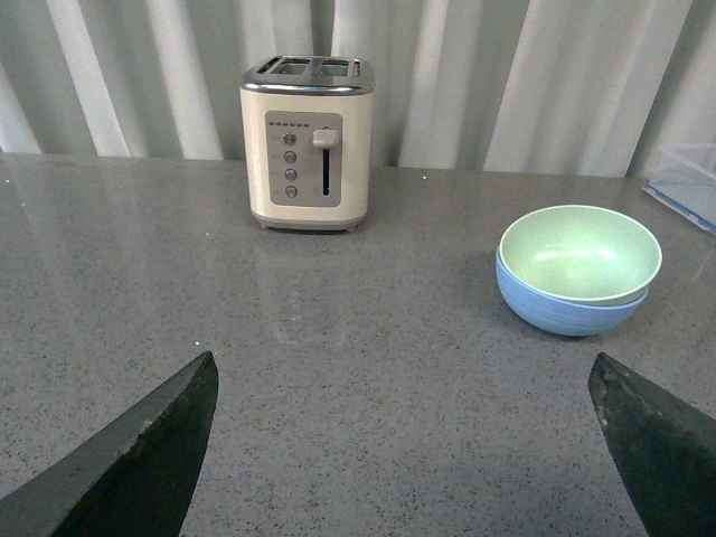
Is the blue bowl at (565, 310) beyond where the jaws end up after a 400mm advance along their pointing direction? Yes or no? No
How far the fingers are from the green bowl at (578, 252)? Report lengths in millimeters. Use a full sentence. The green bowl at (578, 252) lies roughly 420mm from the fingertips.
how much to nudge the hand left or right for the blue bowl at (565, 310)
Report lengths in millimeters. Use a full sentence. The TCP must translate sideways to align with the blue bowl at (565, 310), by 162mm right.
